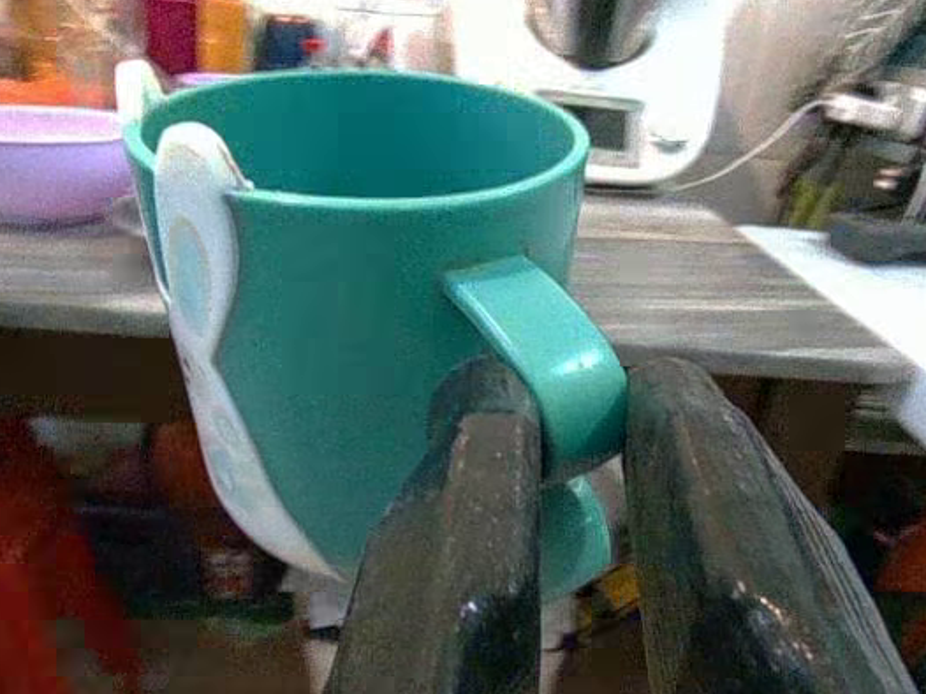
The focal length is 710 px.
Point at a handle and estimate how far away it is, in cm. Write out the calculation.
Pixel: (520, 309)
Endpoints: (496, 262), (604, 458)
Apparent size = sqrt((604 - 496)^2 + (458 - 262)^2) = 224 px
Real size ≈ 3.2 cm
Distance from the camera = focal length * real size / apparent size = 710 * 3.2 / 224 = 10.1 cm
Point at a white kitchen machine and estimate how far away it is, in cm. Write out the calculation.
Pixel: (606, 30)
Endpoints: (455, 65), (720, 65)
Apparent size = 720 - 455 = 265 px
Real size ≈ 30.9 cm
Distance from the camera = focal length * real size / apparent size = 710 * 30.9 / 265 = 82.8 cm
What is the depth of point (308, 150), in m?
0.167
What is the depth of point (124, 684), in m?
0.981
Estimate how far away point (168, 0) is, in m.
0.888
